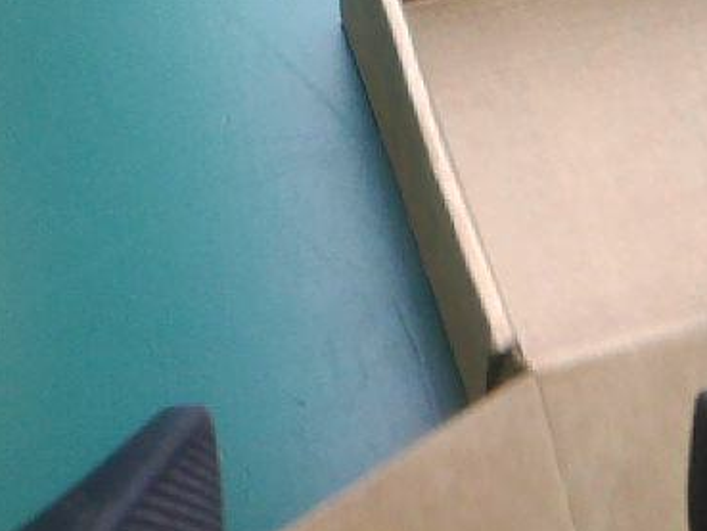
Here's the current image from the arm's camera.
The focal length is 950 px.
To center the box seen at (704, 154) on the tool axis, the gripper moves 102 millimetres to the right and 35 millimetres down.
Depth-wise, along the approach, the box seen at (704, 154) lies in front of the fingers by 250 millimetres.
